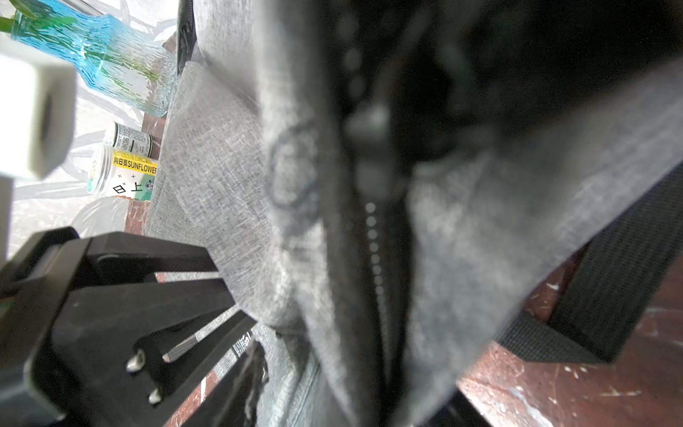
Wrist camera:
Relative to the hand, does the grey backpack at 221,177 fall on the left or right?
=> left
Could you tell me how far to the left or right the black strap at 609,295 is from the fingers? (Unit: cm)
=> 13 centimetres right
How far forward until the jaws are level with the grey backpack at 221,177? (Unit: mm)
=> 52 millimetres
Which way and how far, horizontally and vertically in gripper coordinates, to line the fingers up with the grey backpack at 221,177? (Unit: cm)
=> 6 centimetres left, 5 centimetres up
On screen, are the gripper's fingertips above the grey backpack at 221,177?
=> no
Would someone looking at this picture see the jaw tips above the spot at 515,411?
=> yes
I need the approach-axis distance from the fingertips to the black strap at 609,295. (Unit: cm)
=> 2 centimetres
